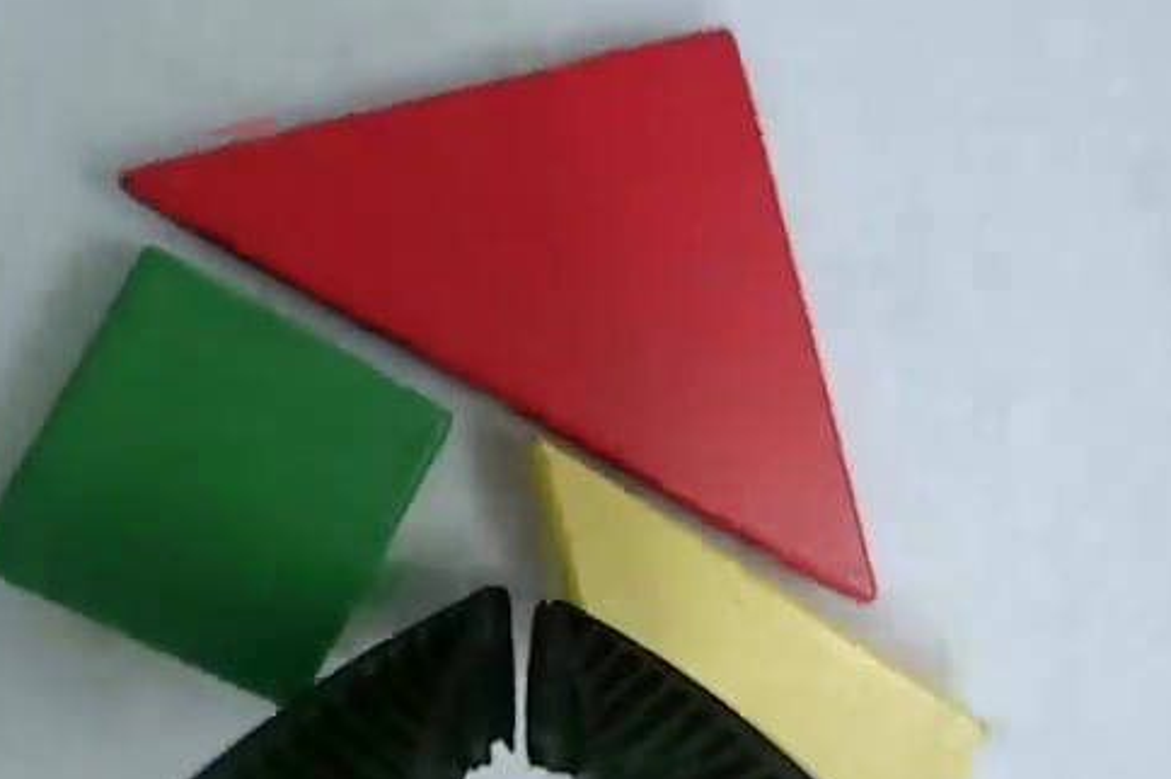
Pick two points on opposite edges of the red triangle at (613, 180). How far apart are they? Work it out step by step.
Physical span: about 4.5 cm
Opposite edges: (494, 392), (697, 32)
Span in pixels = sqrt((697 - 494)^2 + (392 - 32)^2) = 413 px
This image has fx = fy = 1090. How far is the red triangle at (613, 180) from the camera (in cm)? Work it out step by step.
Distance from the camera = focal length * physical span / span in pixels = 1090 * 4.5 / 413 = 11.9 cm
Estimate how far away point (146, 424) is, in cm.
10.6
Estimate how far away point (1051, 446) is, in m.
0.14
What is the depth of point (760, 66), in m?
0.13
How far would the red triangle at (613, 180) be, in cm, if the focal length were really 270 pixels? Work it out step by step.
Distance from the camera = focal length * physical span / span in pixels = 270 * 4.5 / 413 = 2.9 cm
